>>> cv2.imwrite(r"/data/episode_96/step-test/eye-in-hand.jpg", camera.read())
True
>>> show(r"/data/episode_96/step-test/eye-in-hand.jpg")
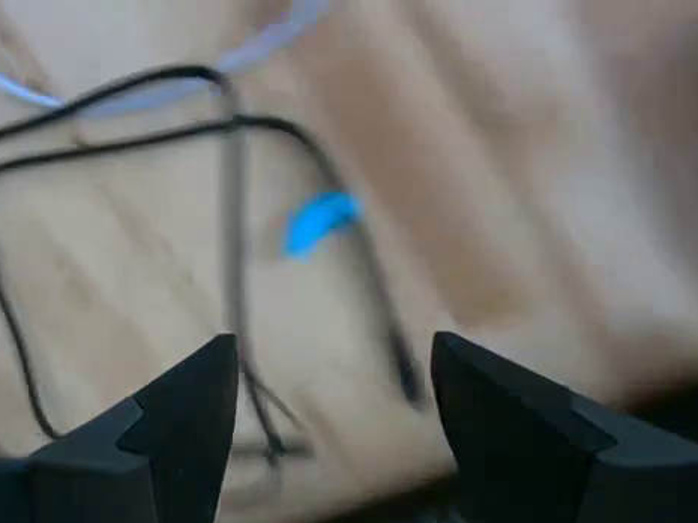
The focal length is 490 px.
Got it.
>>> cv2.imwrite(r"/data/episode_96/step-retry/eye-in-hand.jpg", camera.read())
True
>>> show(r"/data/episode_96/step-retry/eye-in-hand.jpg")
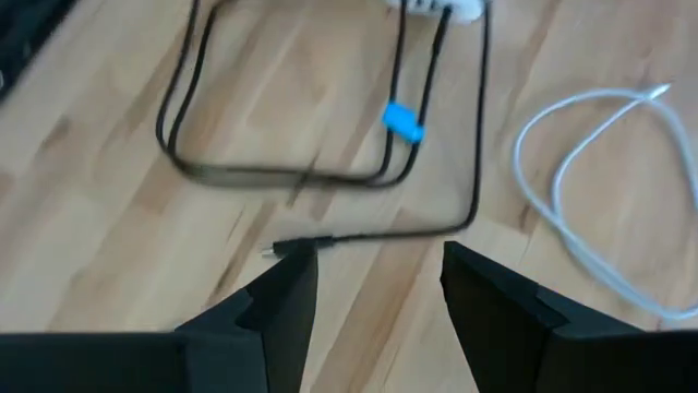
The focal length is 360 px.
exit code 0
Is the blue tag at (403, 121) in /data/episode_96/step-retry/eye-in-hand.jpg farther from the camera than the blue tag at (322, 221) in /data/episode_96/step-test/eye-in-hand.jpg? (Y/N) Y
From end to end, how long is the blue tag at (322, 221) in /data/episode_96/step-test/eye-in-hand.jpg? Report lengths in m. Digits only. 0.04
